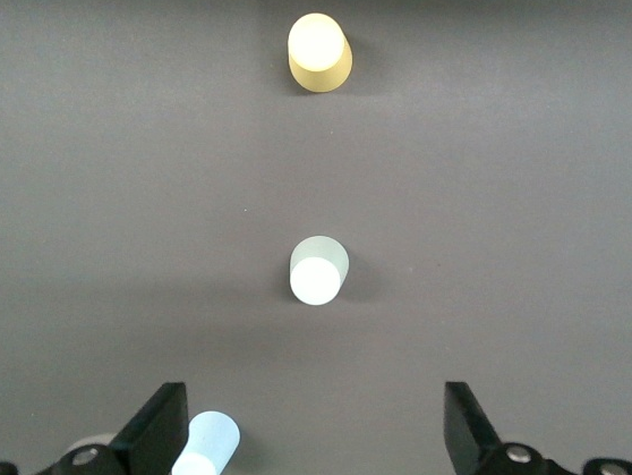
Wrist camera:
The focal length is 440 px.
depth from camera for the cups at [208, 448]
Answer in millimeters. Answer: 562 mm
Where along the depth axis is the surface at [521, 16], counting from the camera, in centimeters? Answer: 50.5 cm
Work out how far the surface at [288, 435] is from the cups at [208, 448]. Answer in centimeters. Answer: 11.7 cm
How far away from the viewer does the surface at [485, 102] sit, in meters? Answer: 0.525 m
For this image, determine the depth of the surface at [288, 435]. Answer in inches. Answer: 24.6 in
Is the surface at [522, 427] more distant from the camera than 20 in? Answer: yes
